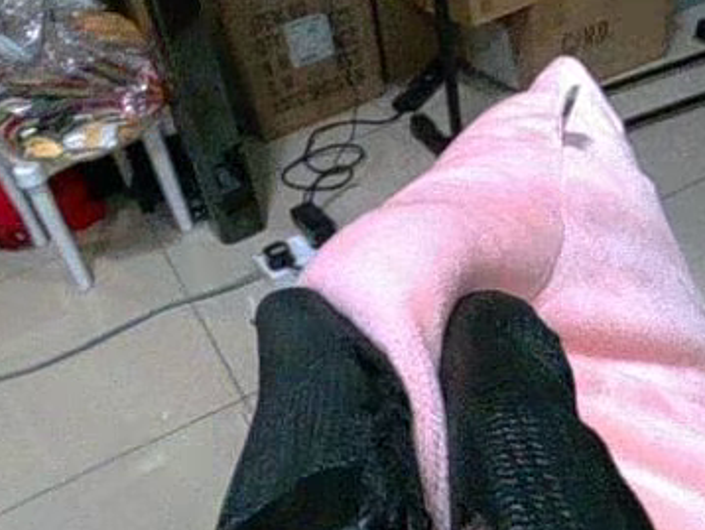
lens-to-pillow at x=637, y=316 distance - 0.131 m
